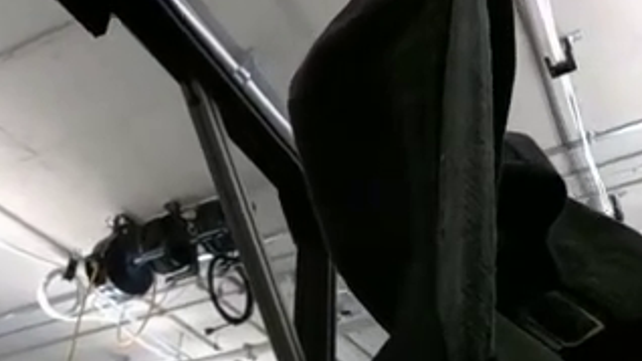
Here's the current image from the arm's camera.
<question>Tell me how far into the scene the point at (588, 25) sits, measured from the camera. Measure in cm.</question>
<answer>211.5 cm</answer>
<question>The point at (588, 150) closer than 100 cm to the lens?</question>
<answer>nope</answer>
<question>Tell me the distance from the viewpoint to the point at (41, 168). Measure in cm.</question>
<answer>275.1 cm</answer>
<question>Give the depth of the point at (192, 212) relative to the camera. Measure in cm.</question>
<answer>286.8 cm</answer>
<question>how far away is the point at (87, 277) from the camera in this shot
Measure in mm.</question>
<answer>2957 mm</answer>
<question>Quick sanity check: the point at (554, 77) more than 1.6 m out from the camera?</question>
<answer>yep</answer>
